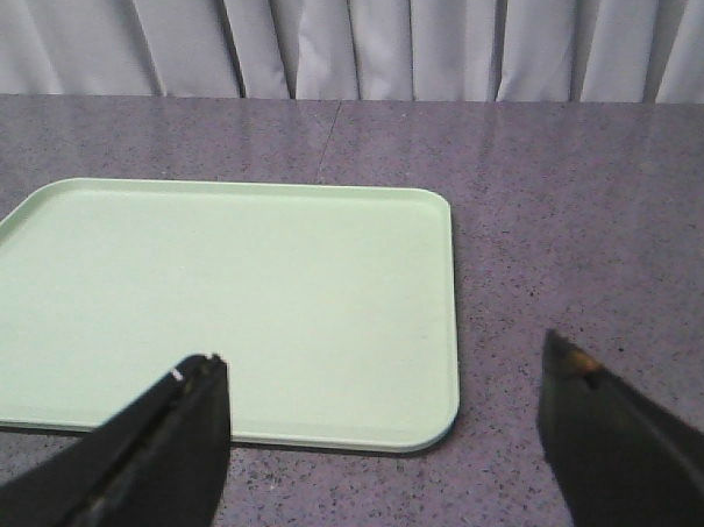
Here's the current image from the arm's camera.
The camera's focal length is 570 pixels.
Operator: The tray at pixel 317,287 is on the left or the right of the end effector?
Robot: Left
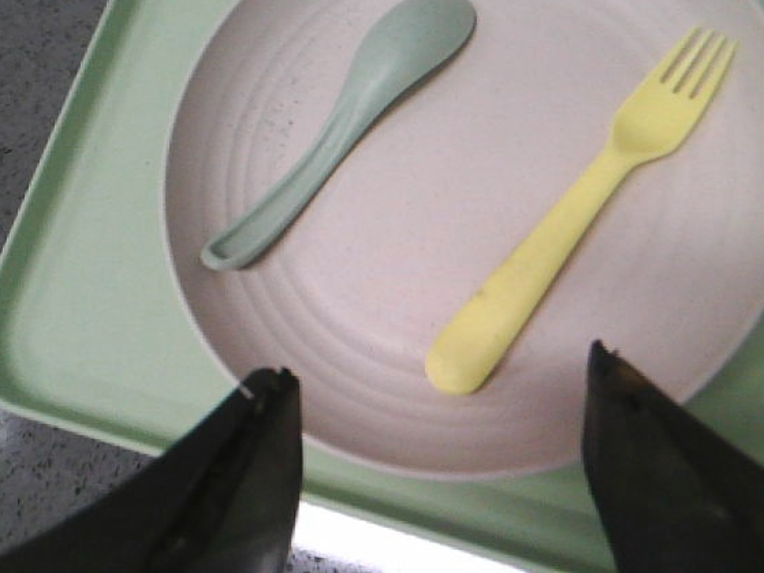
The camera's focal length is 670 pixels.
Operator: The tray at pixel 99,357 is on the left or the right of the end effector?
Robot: Left
